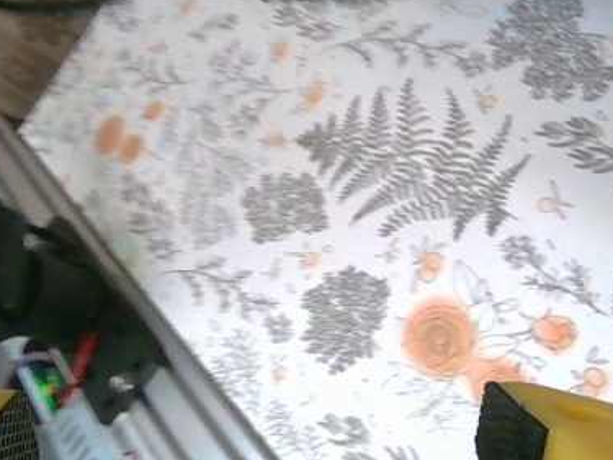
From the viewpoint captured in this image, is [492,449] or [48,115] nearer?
[492,449]

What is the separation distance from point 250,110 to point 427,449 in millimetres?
266

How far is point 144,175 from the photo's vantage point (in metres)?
0.52

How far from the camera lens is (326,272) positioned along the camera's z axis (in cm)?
40.3

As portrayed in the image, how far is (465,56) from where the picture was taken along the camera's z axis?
0.40 m

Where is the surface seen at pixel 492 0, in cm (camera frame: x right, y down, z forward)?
(11.6, -14.3, 39.9)

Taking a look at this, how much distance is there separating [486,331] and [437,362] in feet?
0.10

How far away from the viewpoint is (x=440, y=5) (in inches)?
16.43

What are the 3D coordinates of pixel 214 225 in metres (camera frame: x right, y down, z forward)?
(-0.067, -0.004, 0.465)

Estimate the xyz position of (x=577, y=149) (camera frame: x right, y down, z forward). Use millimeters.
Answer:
(142, -43, 345)

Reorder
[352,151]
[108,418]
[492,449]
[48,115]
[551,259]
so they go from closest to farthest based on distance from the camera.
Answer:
[492,449]
[551,259]
[352,151]
[108,418]
[48,115]

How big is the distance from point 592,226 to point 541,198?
0.03 meters

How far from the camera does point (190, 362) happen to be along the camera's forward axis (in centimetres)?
43.9

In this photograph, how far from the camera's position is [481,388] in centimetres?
33.6

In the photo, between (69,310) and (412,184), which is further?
(69,310)

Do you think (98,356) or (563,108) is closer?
(563,108)

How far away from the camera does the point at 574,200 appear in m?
0.34

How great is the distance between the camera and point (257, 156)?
1.521 feet

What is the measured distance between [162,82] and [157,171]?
3.47 inches

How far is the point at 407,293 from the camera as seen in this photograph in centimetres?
37.1

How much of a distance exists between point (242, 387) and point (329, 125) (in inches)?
7.13

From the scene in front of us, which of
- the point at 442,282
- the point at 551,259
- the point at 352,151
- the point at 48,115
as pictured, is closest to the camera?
the point at 551,259

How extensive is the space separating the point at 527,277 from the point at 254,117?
0.23 m
